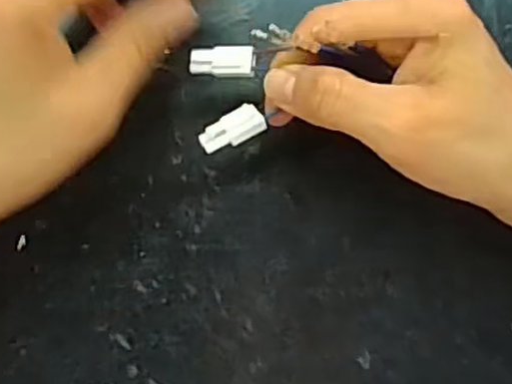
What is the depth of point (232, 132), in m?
0.27
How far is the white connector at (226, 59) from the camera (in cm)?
27.4
